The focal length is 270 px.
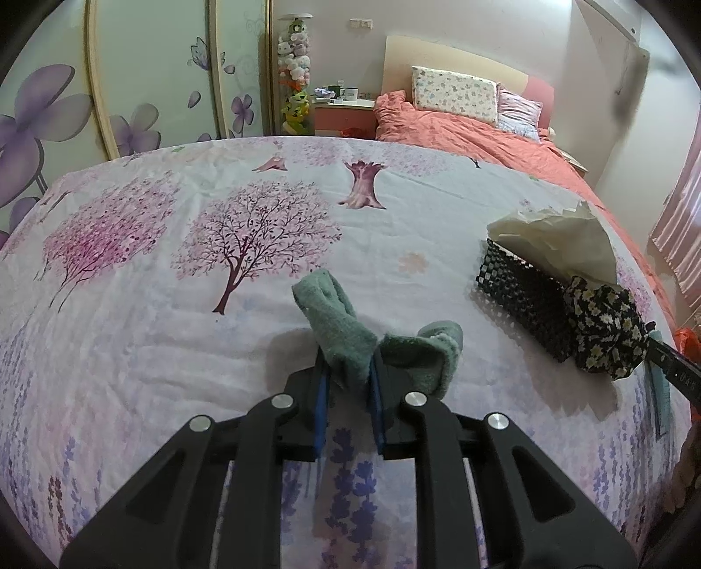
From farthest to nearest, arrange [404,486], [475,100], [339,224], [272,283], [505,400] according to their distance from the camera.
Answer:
[475,100] → [339,224] → [272,283] → [505,400] → [404,486]

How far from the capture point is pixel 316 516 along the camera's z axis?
0.269 feet

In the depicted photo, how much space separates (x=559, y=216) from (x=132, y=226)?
364mm

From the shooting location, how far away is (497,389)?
0.12m

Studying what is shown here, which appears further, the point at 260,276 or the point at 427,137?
the point at 427,137

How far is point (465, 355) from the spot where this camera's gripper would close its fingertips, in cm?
6.6

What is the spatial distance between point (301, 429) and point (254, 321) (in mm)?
87

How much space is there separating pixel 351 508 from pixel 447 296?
132 millimetres

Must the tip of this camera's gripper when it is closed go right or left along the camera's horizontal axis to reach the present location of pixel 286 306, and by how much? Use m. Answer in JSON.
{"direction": "left", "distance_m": 0.036}

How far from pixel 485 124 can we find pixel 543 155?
1.531 feet

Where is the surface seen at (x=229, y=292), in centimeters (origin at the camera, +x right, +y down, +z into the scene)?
(-7.3, 0.4, 15.4)

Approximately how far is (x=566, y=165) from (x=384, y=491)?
2.12m

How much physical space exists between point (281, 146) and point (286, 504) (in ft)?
1.15

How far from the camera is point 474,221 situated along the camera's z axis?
0.726 ft

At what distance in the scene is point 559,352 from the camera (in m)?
0.13

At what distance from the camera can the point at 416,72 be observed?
1.40 meters

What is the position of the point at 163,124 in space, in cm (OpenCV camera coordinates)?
(-76.3, -66.1, 75.7)

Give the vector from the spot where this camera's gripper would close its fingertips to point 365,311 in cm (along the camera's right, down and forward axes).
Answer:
(0.9, -2.0, 2.2)

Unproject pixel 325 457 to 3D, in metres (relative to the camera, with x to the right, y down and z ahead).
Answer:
(-0.011, 0.075, 0.101)

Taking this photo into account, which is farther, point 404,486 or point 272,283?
point 272,283

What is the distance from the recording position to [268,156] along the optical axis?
0.923 feet

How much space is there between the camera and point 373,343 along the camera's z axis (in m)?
0.10

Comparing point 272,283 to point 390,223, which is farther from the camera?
point 390,223

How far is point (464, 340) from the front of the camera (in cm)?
14.3

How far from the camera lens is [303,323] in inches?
5.71

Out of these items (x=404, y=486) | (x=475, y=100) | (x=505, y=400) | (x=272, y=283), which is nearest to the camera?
(x=404, y=486)

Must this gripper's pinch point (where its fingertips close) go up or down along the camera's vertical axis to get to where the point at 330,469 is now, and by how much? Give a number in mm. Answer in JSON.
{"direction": "down", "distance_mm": 45}
